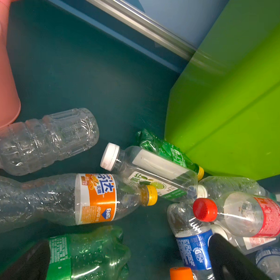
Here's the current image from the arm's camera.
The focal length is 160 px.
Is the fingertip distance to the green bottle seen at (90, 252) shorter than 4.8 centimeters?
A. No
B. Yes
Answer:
A
